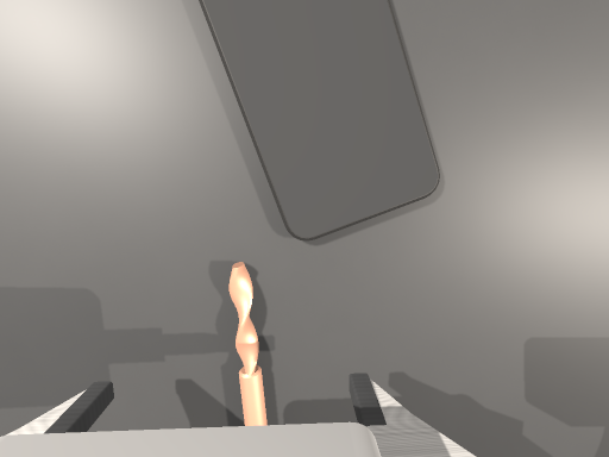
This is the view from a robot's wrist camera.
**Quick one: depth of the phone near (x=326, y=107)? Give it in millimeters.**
141 mm.

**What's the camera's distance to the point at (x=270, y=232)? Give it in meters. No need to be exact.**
0.16 m.

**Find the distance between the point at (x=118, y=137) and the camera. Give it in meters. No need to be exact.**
0.15 m.

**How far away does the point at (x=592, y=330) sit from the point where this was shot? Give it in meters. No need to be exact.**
0.17 m.

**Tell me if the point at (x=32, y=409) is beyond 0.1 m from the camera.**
Yes.

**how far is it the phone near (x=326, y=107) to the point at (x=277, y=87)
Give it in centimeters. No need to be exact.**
2 cm.

